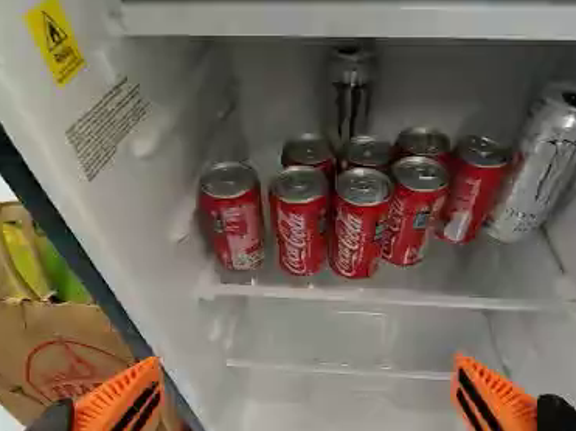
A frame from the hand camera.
What's the depth of the surface at 126,73 in this frame in cm? Answer in a sentence.
The surface at 126,73 lies at roughly 26.4 centimetres from the camera.
What's the depth of the surface at 45,309 in this frame in cm? Answer in a sentence.
The surface at 45,309 lies at roughly 48.1 centimetres from the camera.
What's the depth of the surface at 159,56 in this frame in cm? Answer in a sentence.
The surface at 159,56 lies at roughly 31.1 centimetres from the camera.
